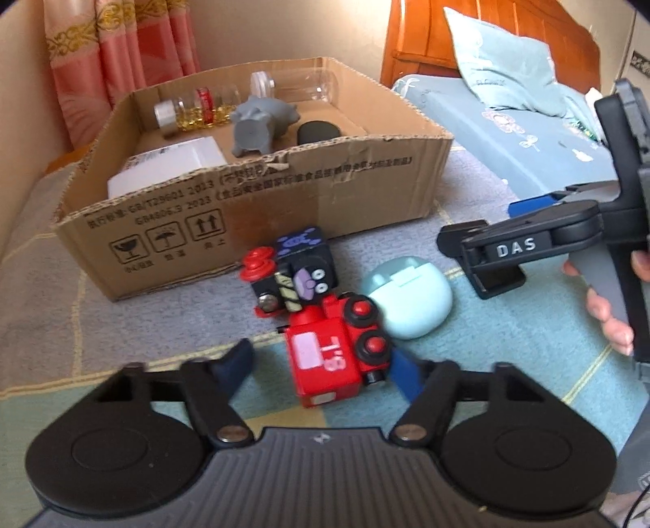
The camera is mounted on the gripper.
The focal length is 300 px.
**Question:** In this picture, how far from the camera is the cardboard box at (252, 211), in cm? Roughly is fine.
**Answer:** 16 cm

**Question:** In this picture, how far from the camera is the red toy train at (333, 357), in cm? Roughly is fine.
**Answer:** 14 cm

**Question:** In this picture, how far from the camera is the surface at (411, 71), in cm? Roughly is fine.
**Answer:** 86 cm

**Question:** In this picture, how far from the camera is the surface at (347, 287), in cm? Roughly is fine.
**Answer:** 19 cm

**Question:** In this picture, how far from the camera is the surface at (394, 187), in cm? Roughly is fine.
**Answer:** 19 cm

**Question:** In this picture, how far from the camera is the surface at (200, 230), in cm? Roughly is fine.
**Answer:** 16 cm

